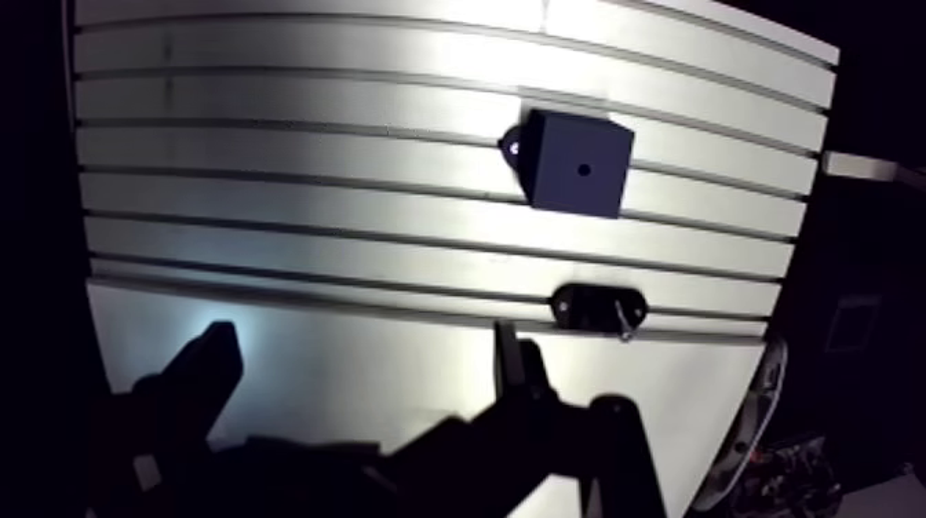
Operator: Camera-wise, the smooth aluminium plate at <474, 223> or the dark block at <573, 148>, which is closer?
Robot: the dark block
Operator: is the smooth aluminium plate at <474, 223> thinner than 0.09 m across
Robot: yes
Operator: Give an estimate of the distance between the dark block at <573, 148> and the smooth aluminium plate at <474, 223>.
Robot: 13.3 cm
